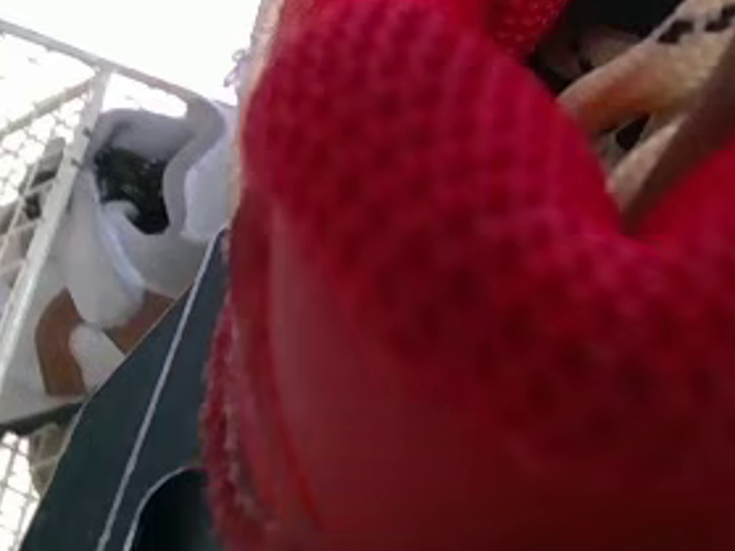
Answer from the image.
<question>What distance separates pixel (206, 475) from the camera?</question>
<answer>Its depth is about 6.8 cm.</answer>
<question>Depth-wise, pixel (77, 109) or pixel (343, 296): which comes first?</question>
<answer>Pixel (343, 296).</answer>
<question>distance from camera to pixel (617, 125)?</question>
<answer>Close to 6.1 cm.</answer>
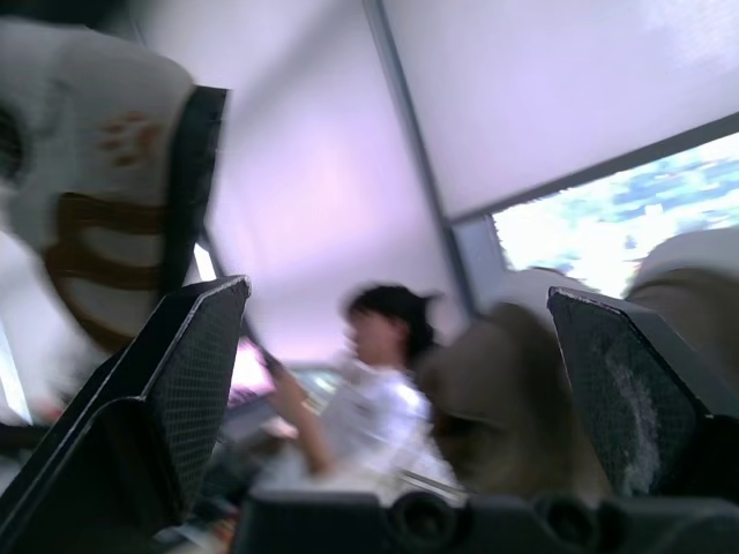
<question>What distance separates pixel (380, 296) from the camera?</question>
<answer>Its depth is about 110.3 cm.</answer>
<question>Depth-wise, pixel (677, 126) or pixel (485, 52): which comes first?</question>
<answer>Pixel (677, 126).</answer>
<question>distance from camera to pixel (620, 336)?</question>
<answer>Close to 7.8 cm.</answer>
